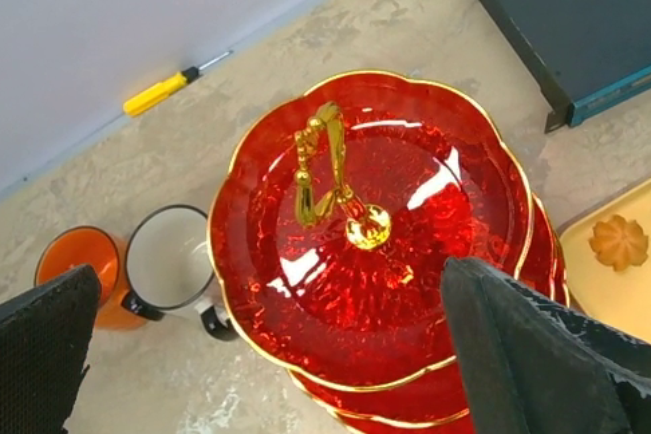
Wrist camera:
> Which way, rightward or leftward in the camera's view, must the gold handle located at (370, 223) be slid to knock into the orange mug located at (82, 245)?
Leftward.
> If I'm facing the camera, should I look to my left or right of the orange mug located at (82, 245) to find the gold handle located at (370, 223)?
Left.
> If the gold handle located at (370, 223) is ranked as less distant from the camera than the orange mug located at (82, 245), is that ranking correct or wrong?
Correct.
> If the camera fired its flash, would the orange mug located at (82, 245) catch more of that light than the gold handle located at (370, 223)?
No.
